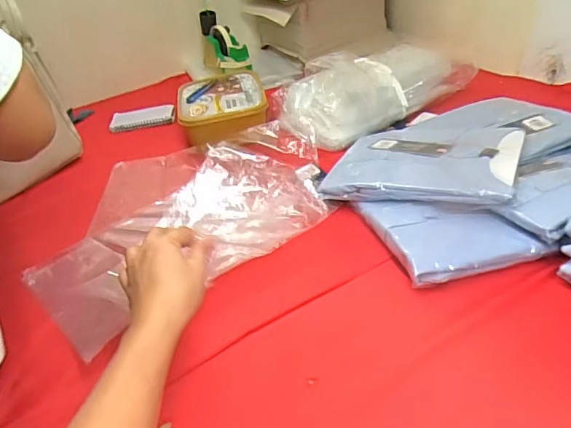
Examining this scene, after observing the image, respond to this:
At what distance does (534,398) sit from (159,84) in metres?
1.043

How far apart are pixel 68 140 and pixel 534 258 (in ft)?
2.556

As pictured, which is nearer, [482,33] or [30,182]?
[30,182]

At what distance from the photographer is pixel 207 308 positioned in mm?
519

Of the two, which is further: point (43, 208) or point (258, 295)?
point (43, 208)

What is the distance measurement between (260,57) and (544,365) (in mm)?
1005

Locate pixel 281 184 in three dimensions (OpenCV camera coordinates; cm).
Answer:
(-0.6, -4.5, 71.1)

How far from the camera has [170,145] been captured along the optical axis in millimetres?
952

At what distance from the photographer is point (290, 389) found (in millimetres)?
442

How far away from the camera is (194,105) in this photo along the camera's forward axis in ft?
2.876

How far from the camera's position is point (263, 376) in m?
0.459

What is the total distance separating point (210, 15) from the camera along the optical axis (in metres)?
1.116

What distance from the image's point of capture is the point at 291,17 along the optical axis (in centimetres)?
105.9

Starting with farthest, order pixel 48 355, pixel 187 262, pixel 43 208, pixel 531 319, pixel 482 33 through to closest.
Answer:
pixel 482 33 → pixel 43 208 → pixel 48 355 → pixel 531 319 → pixel 187 262

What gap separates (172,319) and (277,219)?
318 mm

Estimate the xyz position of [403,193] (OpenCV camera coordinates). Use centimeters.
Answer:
(15.3, -2.7, 60.2)

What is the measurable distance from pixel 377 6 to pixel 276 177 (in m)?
0.710

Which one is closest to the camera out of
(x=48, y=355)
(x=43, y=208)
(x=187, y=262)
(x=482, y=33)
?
(x=187, y=262)

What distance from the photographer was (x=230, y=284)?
1.770 feet

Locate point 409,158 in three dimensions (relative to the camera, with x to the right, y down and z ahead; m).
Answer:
(0.179, -0.080, 0.673)

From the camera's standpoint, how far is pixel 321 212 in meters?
0.671

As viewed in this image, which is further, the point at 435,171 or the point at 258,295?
the point at 435,171

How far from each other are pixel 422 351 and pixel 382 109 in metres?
0.466
